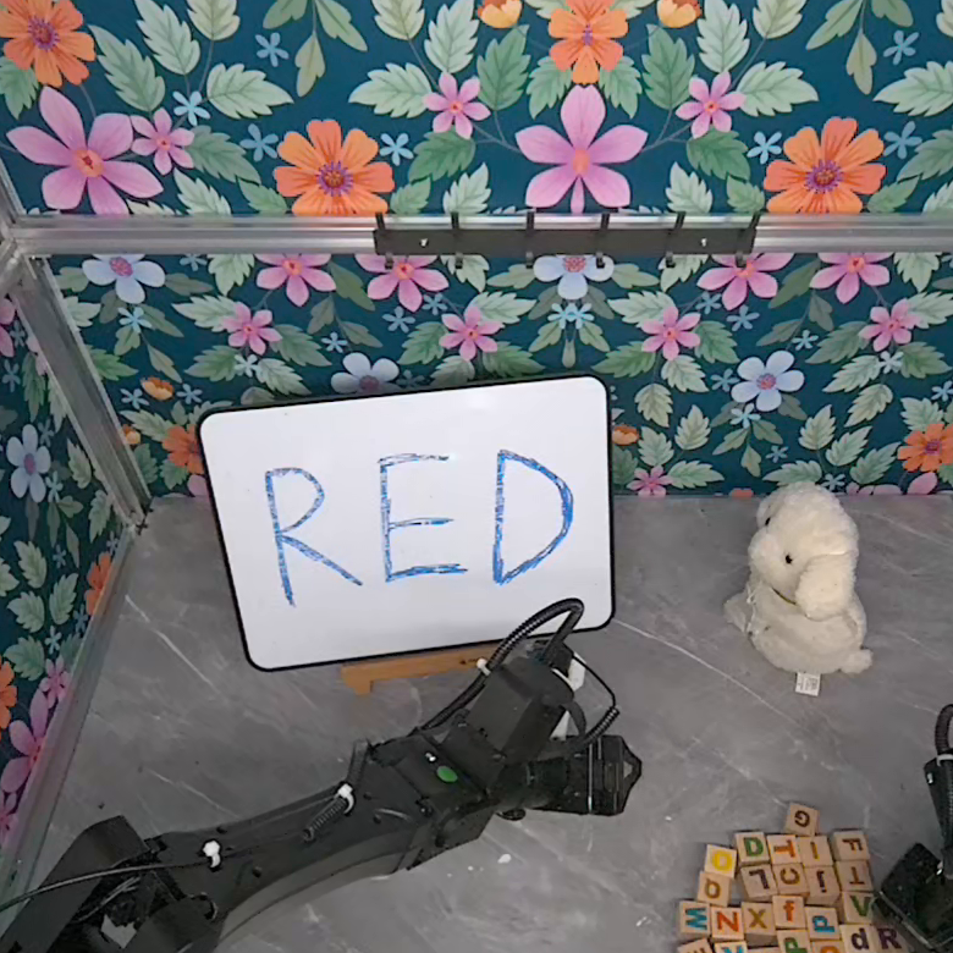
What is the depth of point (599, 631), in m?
1.032
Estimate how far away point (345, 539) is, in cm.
94.9
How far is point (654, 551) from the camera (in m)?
1.188
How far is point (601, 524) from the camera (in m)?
0.980
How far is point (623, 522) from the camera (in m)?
1.225
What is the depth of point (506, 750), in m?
0.665
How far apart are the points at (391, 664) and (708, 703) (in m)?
0.368
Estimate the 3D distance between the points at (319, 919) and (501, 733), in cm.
36.4
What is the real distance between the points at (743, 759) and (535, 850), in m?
0.251
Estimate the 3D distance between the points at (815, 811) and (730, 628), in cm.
25.2
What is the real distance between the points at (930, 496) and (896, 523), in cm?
9.3
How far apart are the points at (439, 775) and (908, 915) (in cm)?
42.7
